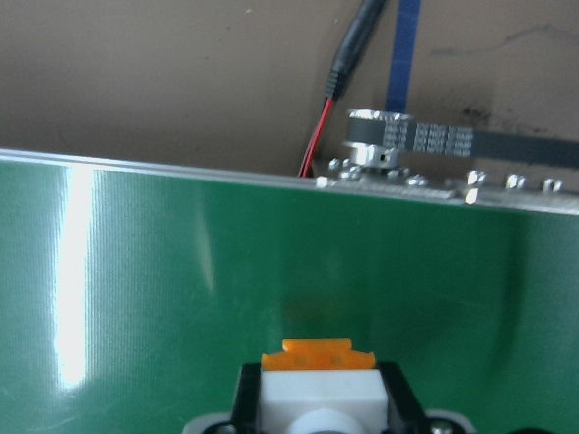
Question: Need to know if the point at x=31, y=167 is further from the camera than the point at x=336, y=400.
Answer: yes

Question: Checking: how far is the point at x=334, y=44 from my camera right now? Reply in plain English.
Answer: Maybe 21.5 centimetres.

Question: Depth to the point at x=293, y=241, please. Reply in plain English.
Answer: Its depth is about 16.8 centimetres.

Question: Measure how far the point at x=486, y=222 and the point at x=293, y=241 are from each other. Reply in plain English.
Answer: About 7.0 centimetres apart.

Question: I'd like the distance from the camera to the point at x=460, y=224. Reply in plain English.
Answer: Maybe 16.6 centimetres.

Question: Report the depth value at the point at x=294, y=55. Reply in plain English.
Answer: Close to 21.6 centimetres.

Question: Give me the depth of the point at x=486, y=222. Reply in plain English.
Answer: Maybe 16.6 centimetres.

